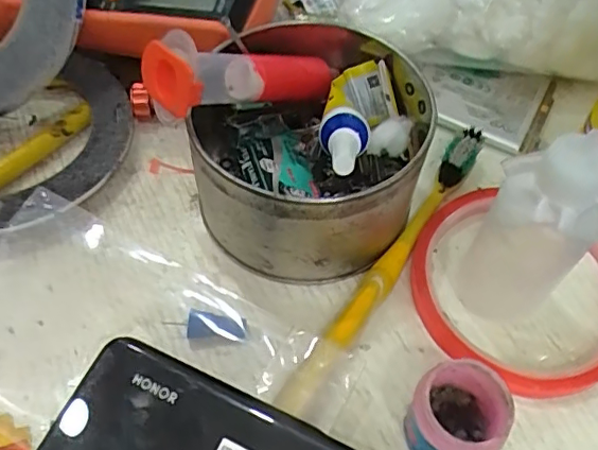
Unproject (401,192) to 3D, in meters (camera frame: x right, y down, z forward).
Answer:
(0.037, -0.012, 0.216)

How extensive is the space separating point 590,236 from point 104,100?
0.22m

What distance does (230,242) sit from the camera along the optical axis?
0.787 ft

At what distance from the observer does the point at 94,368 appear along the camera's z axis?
21.6 cm

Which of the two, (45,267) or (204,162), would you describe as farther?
(45,267)

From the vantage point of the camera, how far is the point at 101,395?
0.689 ft

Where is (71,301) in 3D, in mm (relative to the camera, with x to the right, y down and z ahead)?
(-92, 31, 241)

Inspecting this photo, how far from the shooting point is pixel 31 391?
0.718 ft

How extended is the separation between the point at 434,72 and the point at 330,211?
0.14m

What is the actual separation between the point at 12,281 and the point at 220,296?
8.8cm

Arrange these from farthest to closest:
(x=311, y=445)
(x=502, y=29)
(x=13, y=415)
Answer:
1. (x=502, y=29)
2. (x=13, y=415)
3. (x=311, y=445)

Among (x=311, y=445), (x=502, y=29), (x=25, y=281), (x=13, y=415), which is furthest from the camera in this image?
(x=502, y=29)

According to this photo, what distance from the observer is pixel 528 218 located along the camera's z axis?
186 mm

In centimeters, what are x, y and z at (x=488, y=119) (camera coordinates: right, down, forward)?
(9.4, -5.2, 29.3)

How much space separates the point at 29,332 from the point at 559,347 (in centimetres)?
20.9

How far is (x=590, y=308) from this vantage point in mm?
245

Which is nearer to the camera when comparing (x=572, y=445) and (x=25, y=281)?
(x=572, y=445)

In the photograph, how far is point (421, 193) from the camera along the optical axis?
0.881 feet

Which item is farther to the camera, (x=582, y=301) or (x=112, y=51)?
(x=112, y=51)

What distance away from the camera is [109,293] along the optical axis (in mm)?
243

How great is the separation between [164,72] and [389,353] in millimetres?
135

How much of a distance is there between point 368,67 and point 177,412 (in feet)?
0.53

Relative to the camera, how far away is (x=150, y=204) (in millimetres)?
266
